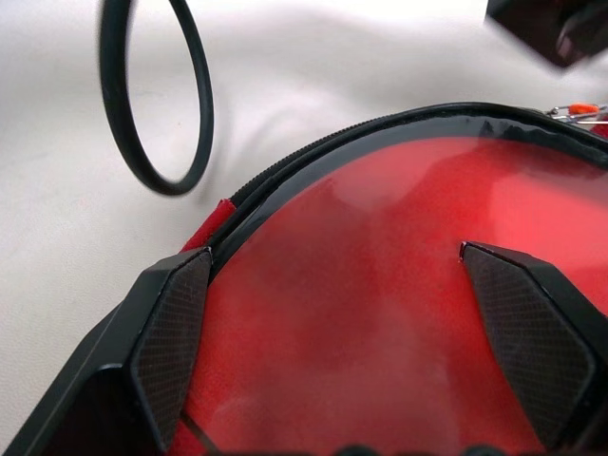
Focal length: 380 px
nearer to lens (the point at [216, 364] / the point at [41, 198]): the point at [216, 364]
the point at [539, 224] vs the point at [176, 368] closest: the point at [176, 368]
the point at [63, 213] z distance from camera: 14 cm
